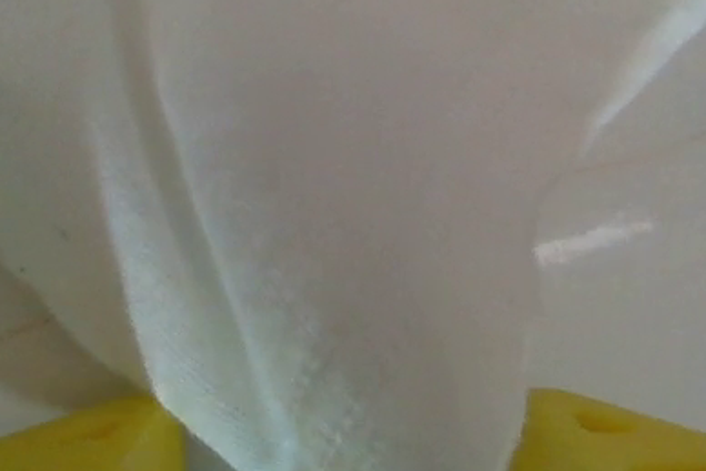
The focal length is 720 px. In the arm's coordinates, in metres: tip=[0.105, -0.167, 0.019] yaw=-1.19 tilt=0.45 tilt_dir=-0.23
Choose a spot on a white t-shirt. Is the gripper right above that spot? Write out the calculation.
White t-shirt: at (335, 270)
Spot straight below the gripper: (347, 425)
Offset right in the image ≈ -0.002 m
Offset up in the image ≈ 0.021 m
Image right, in the arm's axes = (cos(yaw), sin(yaw)) = (cos(-1.19), sin(-1.19)) = (0.372, -0.928)
Image up, in the arm's axes = (-sin(yaw), cos(yaw)) = (0.928, 0.372)
Move = offset right × image right + offset up × image up = -0.002 × (0.372, -0.928) + 0.021 × (0.928, 0.372) = (0.019, 0.010) m
New position = tip + move = (0.105, -0.167) + (0.019, 0.010) = (0.124, -0.157) m
Length of the move = √(0.019² + 0.010²) = 0.021 m
Lined up (within 0.02 m)? 0.021 ≥ 0.02, so no
